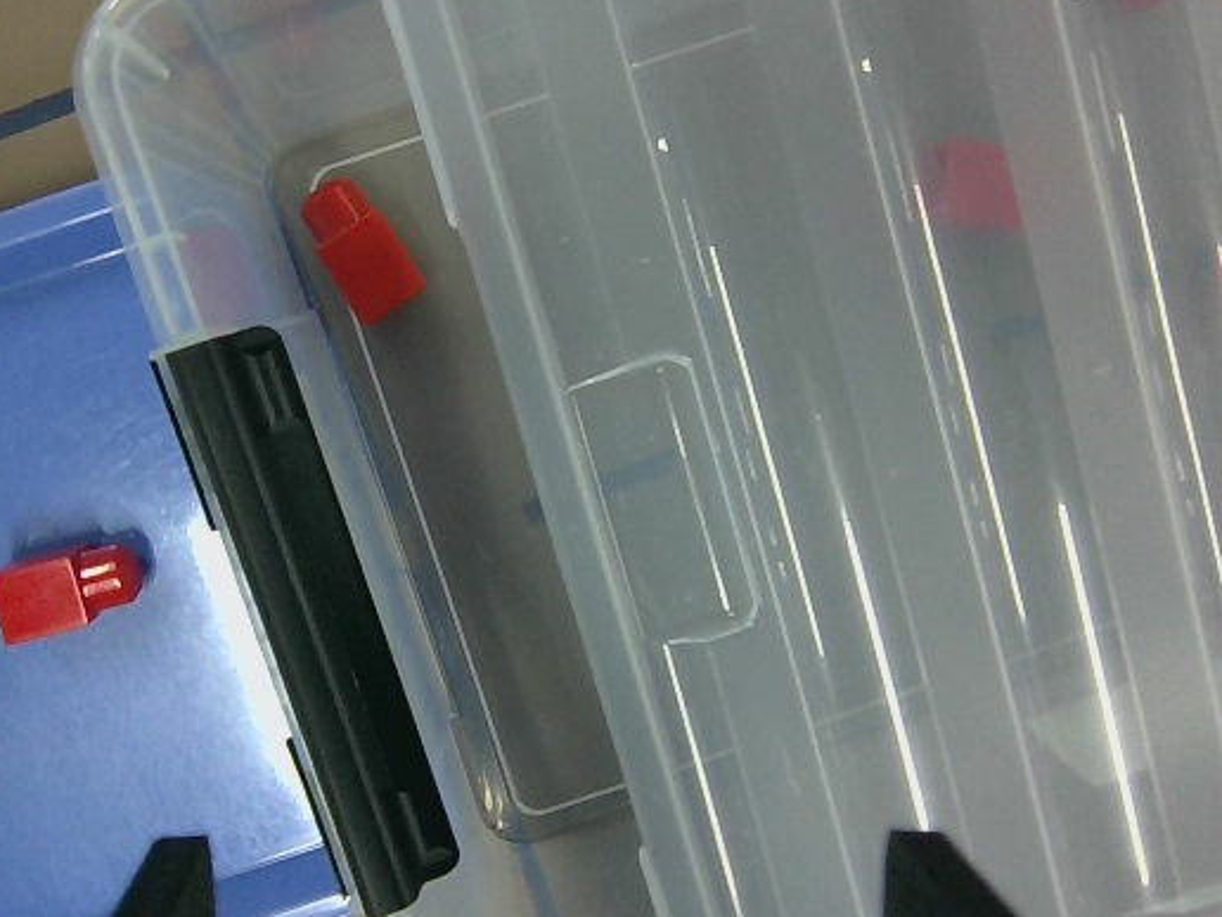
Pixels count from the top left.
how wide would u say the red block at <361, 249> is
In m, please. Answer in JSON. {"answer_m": 0.030}
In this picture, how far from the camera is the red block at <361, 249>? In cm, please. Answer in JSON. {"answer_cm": 44.2}
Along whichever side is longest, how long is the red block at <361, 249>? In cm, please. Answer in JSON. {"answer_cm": 5.8}
